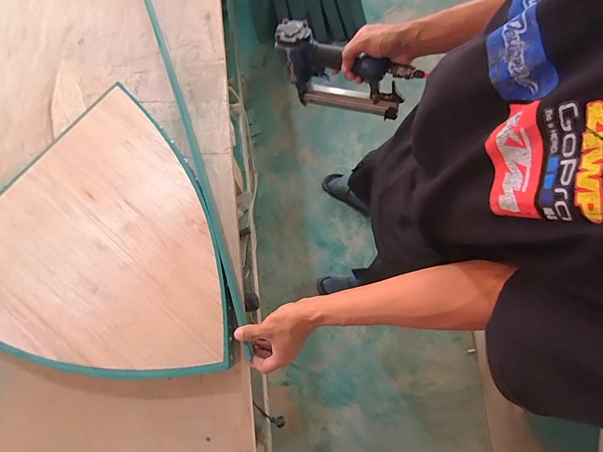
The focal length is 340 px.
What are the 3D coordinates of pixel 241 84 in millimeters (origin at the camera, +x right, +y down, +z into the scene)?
(-276, -654, 1551)

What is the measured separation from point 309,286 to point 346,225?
316 millimetres

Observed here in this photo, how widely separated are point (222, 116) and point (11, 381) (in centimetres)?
58.1

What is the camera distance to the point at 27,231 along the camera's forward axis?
0.564m

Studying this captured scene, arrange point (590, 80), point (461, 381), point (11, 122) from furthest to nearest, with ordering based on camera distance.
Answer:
point (461, 381) > point (11, 122) > point (590, 80)

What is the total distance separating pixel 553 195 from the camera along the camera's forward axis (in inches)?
8.97

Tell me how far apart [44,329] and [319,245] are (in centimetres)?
103.6

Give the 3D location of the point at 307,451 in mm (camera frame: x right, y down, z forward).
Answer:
(24, 840, 1251)

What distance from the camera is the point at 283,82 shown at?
1.643 meters

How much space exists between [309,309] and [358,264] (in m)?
0.982

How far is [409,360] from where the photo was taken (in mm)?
1348

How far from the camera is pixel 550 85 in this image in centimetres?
24.9

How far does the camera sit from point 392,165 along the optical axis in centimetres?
54.2

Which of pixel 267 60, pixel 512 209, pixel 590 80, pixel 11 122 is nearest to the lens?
pixel 590 80

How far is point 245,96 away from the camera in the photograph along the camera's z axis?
155.7 cm

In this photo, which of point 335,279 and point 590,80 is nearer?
point 590,80

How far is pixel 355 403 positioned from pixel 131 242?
1.132m

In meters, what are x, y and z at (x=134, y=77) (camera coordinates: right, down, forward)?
(-0.343, -0.306, 0.693)

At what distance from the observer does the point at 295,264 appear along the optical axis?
1.419 meters

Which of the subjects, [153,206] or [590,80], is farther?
[153,206]

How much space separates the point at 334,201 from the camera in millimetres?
1483

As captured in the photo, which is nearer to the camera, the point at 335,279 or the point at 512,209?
the point at 512,209

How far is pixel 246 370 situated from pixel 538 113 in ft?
1.746
